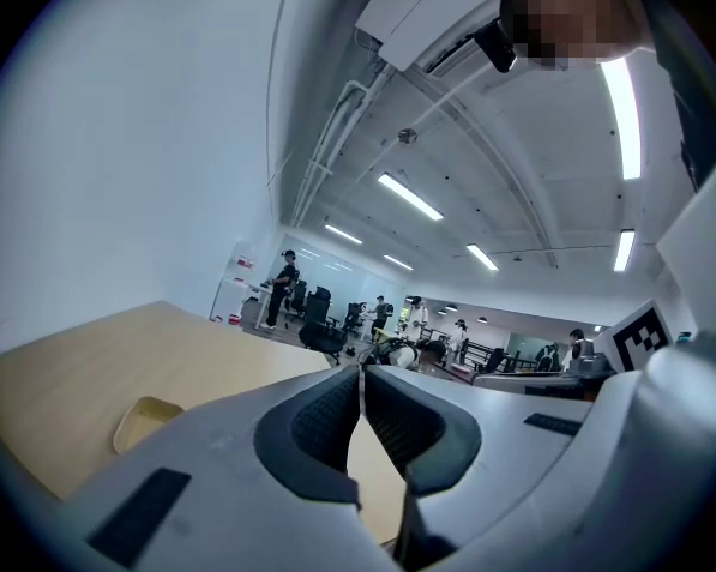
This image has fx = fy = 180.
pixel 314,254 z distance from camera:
4.6 meters.
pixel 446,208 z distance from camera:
3.2 meters.
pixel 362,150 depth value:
2.6 meters.
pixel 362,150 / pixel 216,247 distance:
2.7 meters.
